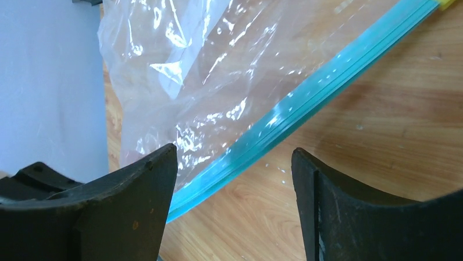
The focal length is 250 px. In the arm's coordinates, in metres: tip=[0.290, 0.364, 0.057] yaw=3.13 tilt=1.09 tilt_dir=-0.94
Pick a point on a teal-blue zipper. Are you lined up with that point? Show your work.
Teal-blue zipper: pixel (327, 81)
Spot straight below the gripper: (239, 148)
Error right in the picture ≈ 0.045 m
Error up in the picture ≈ 0.039 m
Picture right, in the arm's axes = (cos(yaw), sin(yaw)) = (cos(3.13), sin(3.13)) = (-1.000, 0.012)
Picture up, in the arm's axes = (-sin(yaw), cos(yaw)) = (-0.012, -1.000)
Move = error right · picture right + error up · picture up = 0.045 · (-1.000, 0.012) + 0.039 · (-0.012, -1.000) = (-0.045, -0.038) m
Goal = tip + move = (0.290, 0.364) + (-0.045, -0.038) = (0.245, 0.326) m
Distance to move = √((-0.045)² + (-0.038)²) = 0.059 m
Lined up (within 0.02 m)? 0.059 ≥ 0.02, so no
